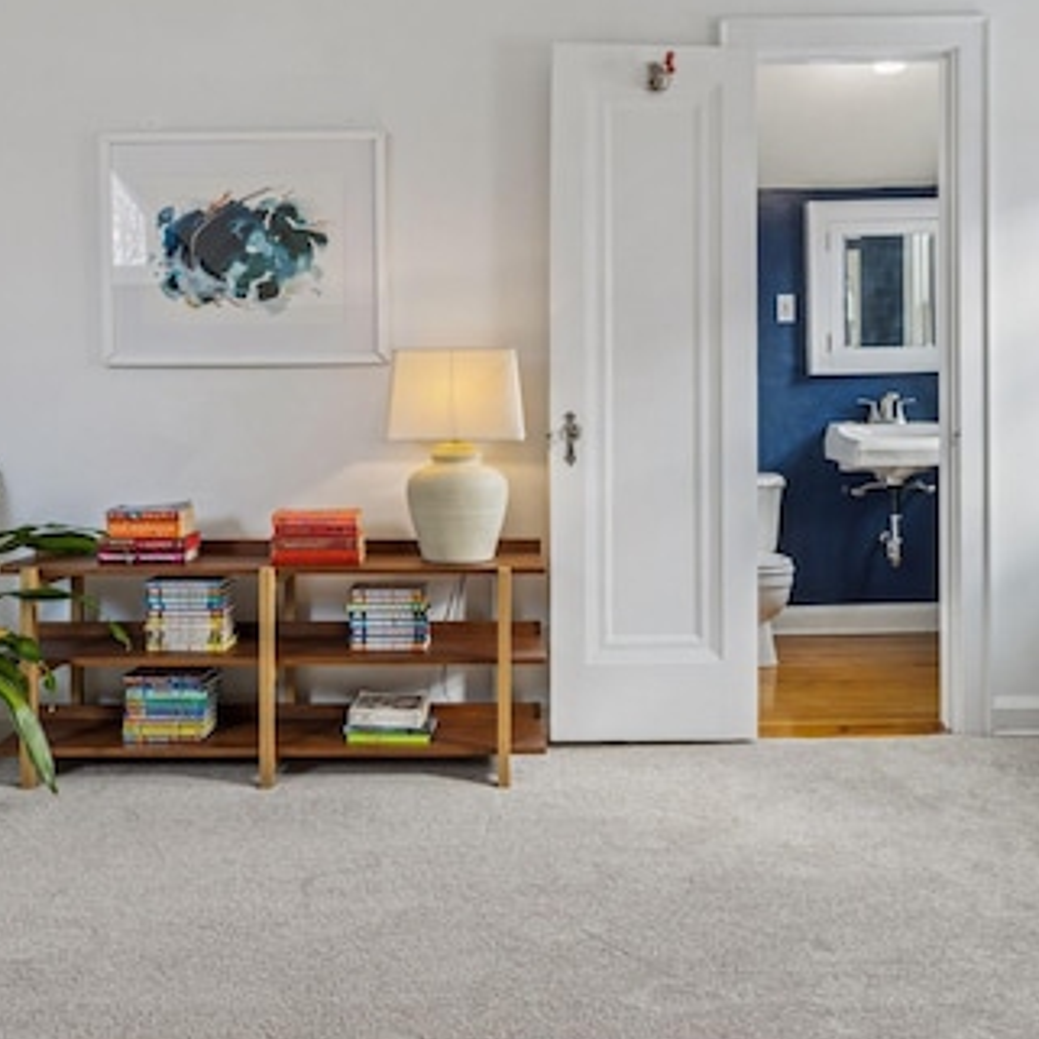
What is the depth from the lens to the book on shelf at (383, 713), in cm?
315.8
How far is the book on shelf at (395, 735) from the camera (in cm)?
313.7
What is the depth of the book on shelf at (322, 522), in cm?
316.8
